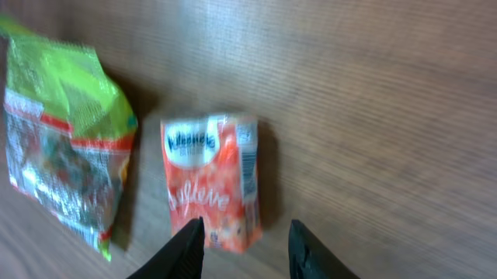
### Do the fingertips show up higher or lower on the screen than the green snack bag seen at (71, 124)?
lower

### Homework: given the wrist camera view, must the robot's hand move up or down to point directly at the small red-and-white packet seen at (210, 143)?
up

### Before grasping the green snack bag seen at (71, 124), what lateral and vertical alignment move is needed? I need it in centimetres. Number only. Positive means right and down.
[-13.6, -0.1]

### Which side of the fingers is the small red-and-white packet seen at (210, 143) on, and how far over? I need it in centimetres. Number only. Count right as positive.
-1.9

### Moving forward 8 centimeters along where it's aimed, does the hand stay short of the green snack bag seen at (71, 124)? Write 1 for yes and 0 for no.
1

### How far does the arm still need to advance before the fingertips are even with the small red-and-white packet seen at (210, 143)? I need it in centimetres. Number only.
4.6

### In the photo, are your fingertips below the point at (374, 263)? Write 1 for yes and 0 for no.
0

